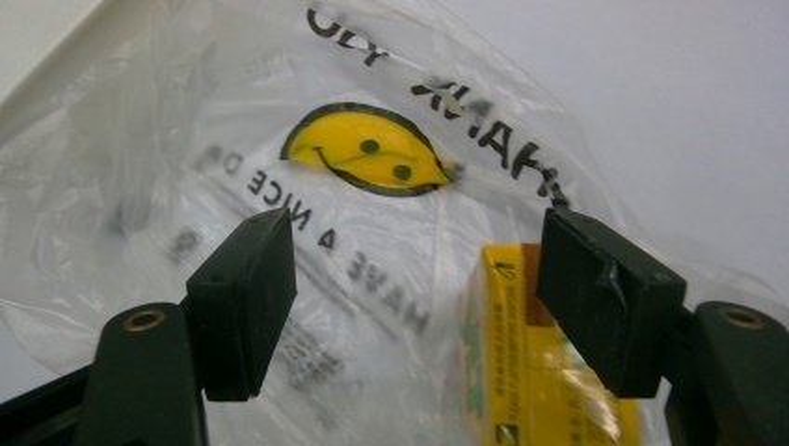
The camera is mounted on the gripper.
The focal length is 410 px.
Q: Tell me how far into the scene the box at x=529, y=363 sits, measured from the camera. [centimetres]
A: 11.0 centimetres
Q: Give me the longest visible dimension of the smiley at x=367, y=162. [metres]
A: 0.105 metres
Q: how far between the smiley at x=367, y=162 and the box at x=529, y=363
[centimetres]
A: 16.8 centimetres
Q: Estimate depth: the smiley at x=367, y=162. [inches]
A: 9.8 inches
